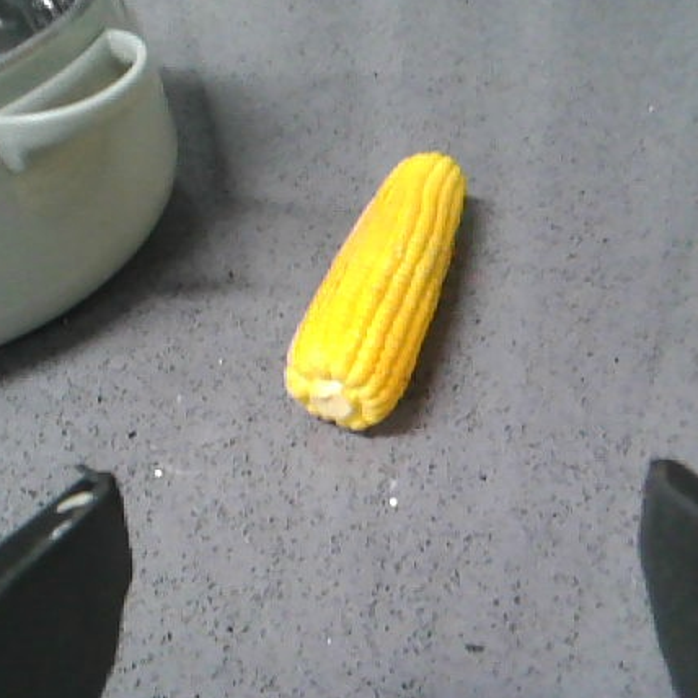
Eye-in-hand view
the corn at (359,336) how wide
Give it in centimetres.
4.8 cm.

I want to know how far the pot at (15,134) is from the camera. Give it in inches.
11.6 in.

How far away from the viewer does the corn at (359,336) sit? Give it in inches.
12.2 in.

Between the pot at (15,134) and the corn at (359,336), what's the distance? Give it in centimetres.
14.7 cm.

